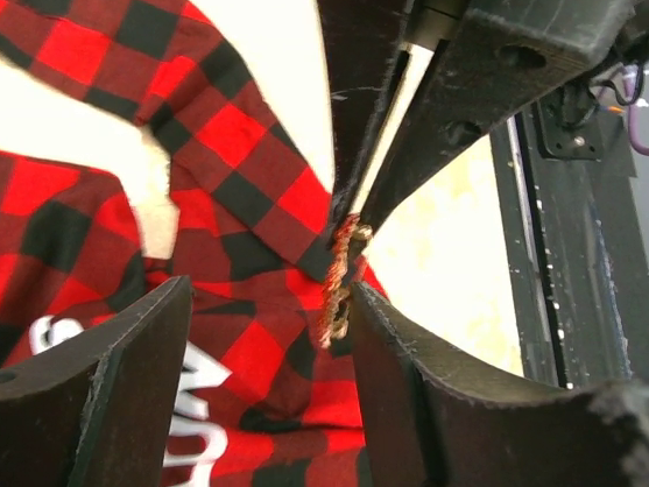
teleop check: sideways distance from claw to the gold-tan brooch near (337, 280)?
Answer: 0.022 m right.
